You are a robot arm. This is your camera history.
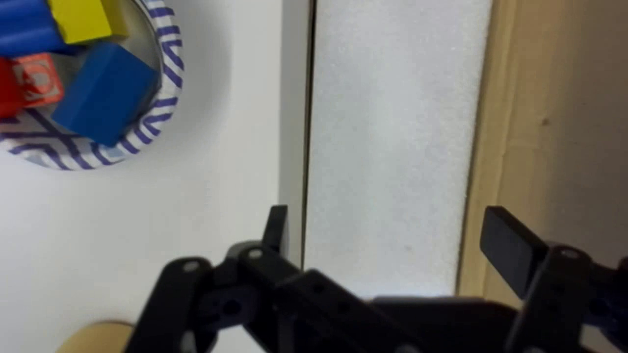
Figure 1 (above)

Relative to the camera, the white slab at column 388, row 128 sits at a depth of twenty-nine centimetres.
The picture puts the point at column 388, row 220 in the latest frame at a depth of thirty-one centimetres.
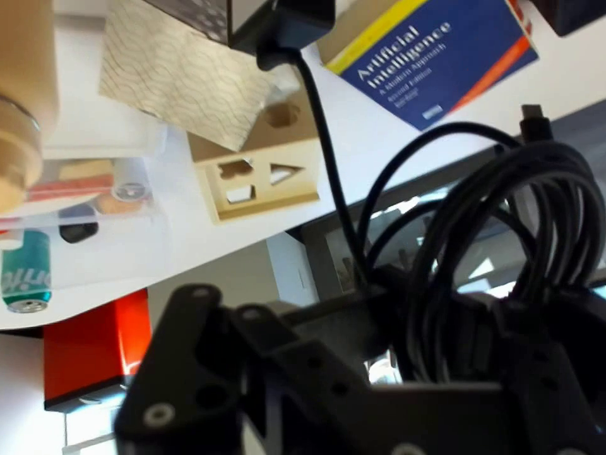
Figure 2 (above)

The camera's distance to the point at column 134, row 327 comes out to two hundred eighty-two centimetres.
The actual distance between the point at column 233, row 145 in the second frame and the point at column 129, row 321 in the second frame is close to two hundred sixty-six centimetres.
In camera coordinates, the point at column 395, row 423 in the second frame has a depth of eight centimetres.
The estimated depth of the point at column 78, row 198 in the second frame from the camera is sixty-two centimetres.
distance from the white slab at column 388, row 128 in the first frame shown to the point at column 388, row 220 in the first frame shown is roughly eight centimetres
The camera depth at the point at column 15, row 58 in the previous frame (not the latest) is twenty-one centimetres.
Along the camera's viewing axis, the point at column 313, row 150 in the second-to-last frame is twenty-nine centimetres out.
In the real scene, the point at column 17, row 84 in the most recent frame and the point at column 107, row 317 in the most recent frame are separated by two hundred eighty-nine centimetres, point to point.
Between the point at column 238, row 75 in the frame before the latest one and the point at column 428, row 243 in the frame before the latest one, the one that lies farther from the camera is the point at column 428, row 243 in the frame before the latest one.
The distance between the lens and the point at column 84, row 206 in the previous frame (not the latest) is twenty-eight centimetres.
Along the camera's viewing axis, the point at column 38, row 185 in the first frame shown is twenty-eight centimetres out.
